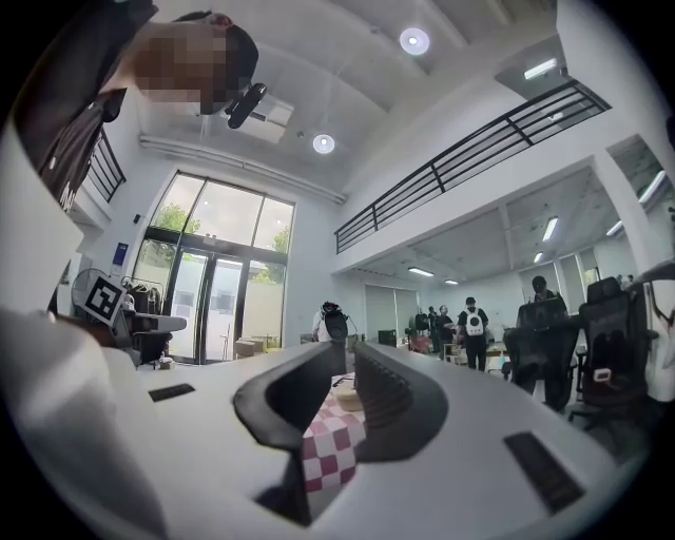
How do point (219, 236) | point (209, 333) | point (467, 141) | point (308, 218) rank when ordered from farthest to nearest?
point (308, 218)
point (219, 236)
point (209, 333)
point (467, 141)

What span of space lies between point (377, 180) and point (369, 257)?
2031 mm

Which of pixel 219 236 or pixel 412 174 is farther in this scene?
pixel 219 236

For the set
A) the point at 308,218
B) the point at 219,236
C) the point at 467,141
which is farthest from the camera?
the point at 308,218

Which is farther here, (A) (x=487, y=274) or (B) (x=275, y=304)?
(A) (x=487, y=274)

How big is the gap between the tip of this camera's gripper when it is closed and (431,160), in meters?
3.258

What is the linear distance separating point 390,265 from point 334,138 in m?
3.964

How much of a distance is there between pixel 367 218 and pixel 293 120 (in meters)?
3.260

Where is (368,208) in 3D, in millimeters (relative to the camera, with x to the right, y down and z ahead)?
(601, -1333, 3557)

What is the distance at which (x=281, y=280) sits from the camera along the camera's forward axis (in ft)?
12.416

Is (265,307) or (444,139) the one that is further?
(265,307)

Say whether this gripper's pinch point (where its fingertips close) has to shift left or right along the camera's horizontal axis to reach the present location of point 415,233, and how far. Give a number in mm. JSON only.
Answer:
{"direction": "right", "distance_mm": 1132}

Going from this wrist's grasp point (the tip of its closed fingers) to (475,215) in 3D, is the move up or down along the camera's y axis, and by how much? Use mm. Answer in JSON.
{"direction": "up", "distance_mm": 717}

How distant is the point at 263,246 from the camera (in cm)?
375.2

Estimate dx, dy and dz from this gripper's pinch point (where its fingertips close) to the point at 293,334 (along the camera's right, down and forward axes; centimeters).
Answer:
(-109.6, 151.0, 321.5)

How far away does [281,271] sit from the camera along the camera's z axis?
385.2cm

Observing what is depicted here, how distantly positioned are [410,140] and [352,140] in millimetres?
1839

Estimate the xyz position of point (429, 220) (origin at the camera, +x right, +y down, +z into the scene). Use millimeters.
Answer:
(1281, -656, 2129)

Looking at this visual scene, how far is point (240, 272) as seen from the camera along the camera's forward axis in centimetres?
328.1

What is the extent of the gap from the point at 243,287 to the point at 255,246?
1.060 metres

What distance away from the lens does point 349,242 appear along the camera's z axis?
4.153 meters

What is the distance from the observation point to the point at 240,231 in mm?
3504

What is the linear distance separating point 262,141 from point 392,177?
3.721 m

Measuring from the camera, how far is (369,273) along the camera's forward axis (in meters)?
5.130

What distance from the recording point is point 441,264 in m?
4.170

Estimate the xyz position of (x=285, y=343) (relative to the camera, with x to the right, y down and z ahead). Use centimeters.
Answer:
(-126.1, 171.1, 317.2)

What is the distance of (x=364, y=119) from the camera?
10.819ft
